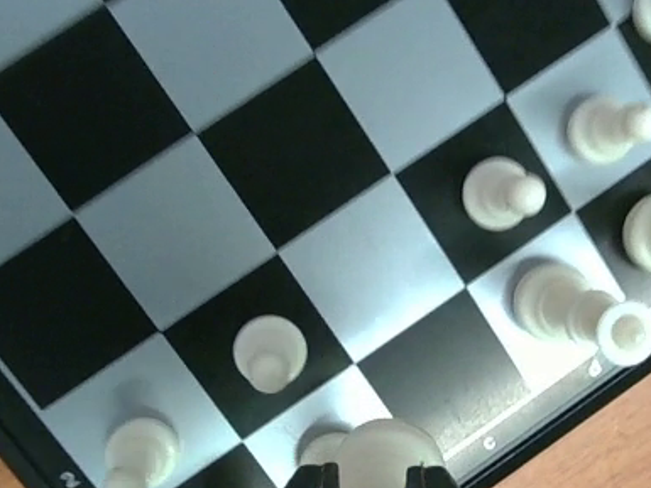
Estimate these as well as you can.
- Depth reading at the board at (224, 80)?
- 14.7 centimeters
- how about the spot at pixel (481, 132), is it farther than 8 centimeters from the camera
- yes
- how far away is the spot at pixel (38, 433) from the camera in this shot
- 15.0 centimeters
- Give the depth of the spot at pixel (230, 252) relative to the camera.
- 14.9 centimeters
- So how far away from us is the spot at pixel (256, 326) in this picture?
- 14.7 centimeters
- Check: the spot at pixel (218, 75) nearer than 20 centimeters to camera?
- yes
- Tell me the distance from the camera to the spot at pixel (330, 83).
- 14.8 centimeters
